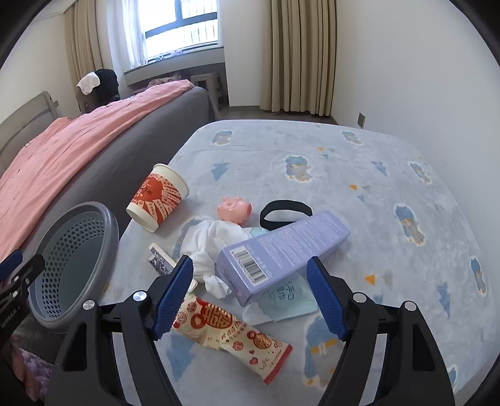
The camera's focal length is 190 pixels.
> What distance is the light blue patterned cloth at (412, 245) from the camera at?
21.1 cm
> Please work out how wide the pink toy at (235, 210) is.
4.3 cm
> Let me check the distance from the red-and-white paper cup at (164, 189) to the pink toy at (235, 210).
10.1 cm
> How far off is the long lilac cardboard toothpaste box at (250, 265) from whoever took this picture?
14.0 cm
